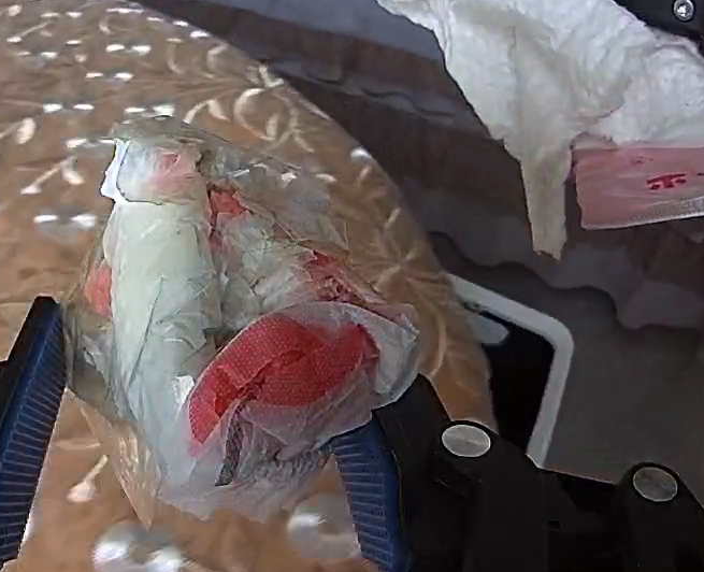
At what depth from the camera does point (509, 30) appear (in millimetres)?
149

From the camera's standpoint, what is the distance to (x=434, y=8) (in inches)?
6.40

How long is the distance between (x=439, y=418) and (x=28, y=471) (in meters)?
0.059

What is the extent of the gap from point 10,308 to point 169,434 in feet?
0.586

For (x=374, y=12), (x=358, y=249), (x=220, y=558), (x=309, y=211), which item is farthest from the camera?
(x=374, y=12)

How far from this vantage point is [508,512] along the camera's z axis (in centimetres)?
7.4

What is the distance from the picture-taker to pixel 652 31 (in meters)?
0.136

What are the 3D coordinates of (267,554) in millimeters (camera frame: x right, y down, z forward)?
(-21, 82, 189)

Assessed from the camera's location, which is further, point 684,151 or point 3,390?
point 684,151

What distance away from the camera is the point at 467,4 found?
0.507 feet

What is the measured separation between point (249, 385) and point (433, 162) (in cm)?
90.5

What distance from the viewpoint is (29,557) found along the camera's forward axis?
0.171 metres

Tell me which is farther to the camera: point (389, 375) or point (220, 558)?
point (220, 558)

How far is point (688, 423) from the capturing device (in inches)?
36.81

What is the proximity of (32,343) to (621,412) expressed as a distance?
0.975 meters

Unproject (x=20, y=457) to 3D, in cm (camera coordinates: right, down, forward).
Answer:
(-4.3, 2.5, 8.0)

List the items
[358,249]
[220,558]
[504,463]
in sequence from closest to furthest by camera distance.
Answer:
[504,463] → [220,558] → [358,249]

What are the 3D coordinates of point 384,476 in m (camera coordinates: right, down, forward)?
(0.005, 0.025, 0.083)

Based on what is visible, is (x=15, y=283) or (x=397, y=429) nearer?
(x=397, y=429)

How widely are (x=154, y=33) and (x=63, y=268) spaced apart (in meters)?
0.205

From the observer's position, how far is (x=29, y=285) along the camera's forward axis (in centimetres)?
23.8

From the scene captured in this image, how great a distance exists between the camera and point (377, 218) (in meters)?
0.295
